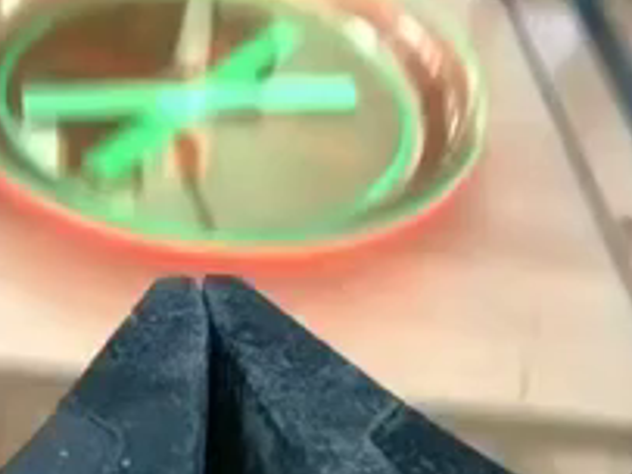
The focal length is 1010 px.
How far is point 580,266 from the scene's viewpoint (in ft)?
0.923

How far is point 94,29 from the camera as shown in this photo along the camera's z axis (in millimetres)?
313

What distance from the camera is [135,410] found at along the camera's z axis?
74 mm

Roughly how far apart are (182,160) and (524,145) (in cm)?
10.5

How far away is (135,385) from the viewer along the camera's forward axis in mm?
79

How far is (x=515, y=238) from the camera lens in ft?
0.928

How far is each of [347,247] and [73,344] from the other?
0.069 metres

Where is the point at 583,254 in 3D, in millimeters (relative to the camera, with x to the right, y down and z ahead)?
(68, 4, 285)

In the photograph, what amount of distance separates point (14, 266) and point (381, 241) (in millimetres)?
89

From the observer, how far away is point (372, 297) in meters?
0.256

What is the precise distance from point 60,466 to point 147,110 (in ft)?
0.755

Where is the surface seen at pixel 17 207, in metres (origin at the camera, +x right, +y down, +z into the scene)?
(-0.076, -0.007, 0.247)

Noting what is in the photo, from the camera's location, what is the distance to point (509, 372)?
0.249m

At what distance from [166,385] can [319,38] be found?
257mm

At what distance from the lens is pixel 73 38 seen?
30.6cm

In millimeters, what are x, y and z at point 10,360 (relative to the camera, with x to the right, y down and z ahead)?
(-68, 28, 218)

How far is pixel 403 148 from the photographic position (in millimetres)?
287

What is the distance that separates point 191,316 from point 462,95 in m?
0.213
